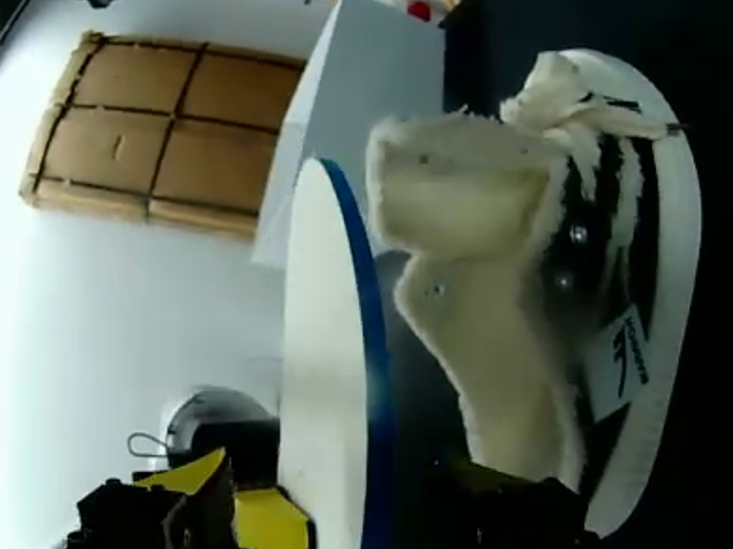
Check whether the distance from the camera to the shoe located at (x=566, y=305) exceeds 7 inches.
no
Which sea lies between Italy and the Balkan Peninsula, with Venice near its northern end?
The Adriatic Sea lies between Italy and the Balkan Peninsula.
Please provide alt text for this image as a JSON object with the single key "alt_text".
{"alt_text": "Close view of a fleece-lined black and white shoe next to a long white piece with a blue edge, with boxes behind them"}
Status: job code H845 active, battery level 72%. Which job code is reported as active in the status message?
H845
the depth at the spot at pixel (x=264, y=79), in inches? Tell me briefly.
Roughly 58.0 inches.
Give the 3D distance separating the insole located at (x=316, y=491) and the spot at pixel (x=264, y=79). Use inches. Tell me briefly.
Roughly 65.9 inches in a straight line.
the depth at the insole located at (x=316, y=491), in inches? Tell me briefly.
I'd estimate 4.1 inches.
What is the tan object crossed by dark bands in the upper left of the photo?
A cardboard box
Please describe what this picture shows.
A black and white shoe with a cream fleece lining lies beside a flat white piece with a blue edge, with boxes in the background and dark and yellow gripper parts along the bottom.
